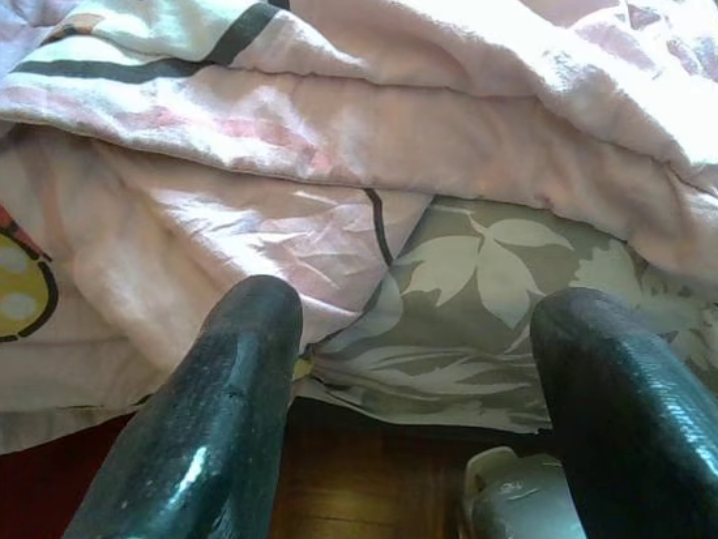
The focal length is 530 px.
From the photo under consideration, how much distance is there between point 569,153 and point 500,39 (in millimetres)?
57

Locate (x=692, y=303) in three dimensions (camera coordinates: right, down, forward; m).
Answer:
(0.158, 0.016, 0.241)

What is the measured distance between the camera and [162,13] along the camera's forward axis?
0.232 metres

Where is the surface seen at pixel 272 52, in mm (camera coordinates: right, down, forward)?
(-38, -95, 234)

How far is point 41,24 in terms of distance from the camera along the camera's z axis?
0.275m

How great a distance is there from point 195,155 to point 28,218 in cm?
7.8

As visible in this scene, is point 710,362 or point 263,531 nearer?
point 263,531

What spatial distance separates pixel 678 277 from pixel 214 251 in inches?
8.11

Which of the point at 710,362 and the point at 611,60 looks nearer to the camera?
the point at 611,60

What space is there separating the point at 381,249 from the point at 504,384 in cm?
15.1

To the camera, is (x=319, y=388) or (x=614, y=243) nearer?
(x=614, y=243)

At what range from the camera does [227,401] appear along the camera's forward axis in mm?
62

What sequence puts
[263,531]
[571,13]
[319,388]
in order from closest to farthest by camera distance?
[263,531] → [571,13] → [319,388]

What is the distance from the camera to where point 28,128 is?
221 millimetres

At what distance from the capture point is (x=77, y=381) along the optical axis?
0.268m

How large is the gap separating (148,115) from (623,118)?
7.75 inches

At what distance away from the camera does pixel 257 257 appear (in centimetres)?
23.0

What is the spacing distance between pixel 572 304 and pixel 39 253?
0.235 m

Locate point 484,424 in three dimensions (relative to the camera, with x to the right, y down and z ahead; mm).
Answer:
(99, 122, 405)

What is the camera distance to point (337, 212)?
0.785ft

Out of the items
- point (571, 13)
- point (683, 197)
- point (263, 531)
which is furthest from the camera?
point (571, 13)

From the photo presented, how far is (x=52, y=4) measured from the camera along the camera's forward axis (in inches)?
10.88

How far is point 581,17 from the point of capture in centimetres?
24.5
